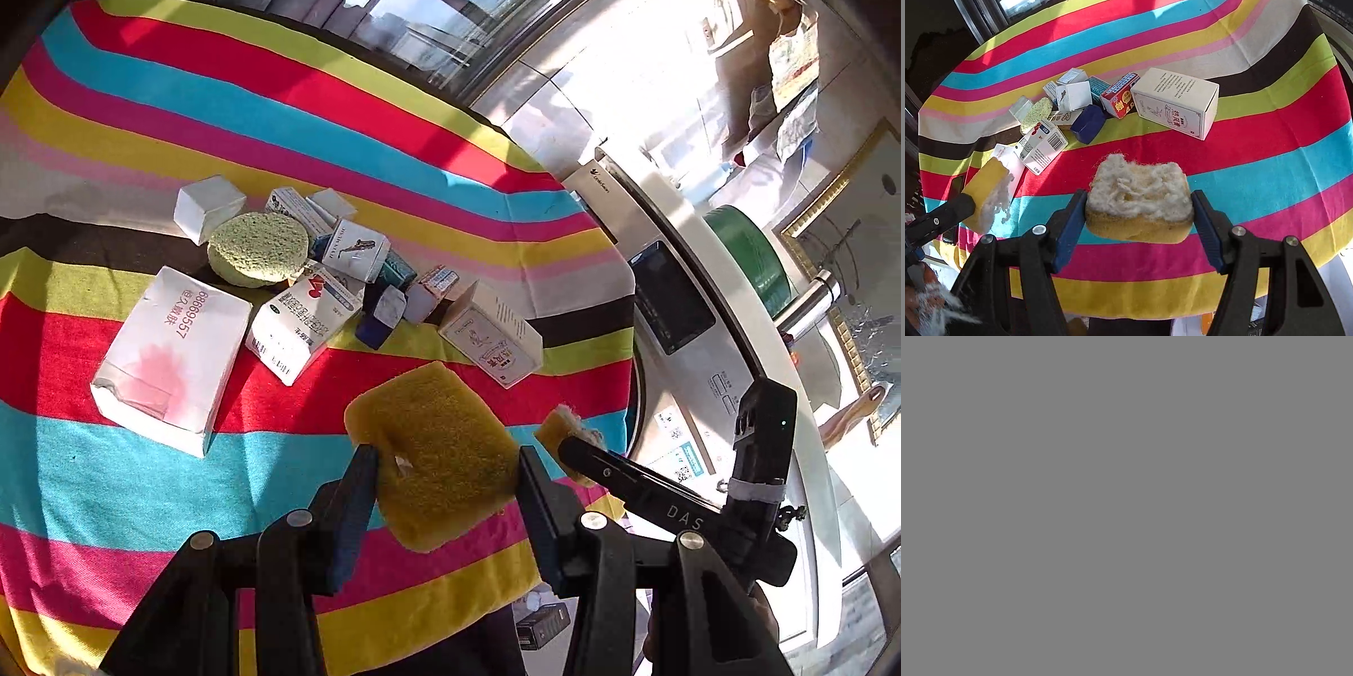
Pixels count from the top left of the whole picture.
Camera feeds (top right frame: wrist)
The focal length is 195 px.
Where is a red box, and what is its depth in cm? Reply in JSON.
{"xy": [1119, 96], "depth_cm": 25.1}
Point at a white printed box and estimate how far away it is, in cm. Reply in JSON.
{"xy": [1174, 102], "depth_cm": 20.3}
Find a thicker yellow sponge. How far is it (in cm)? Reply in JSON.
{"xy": [1136, 219], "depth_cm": 9.8}
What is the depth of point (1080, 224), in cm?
9.6
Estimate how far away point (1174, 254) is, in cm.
16.1
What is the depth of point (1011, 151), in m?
0.241
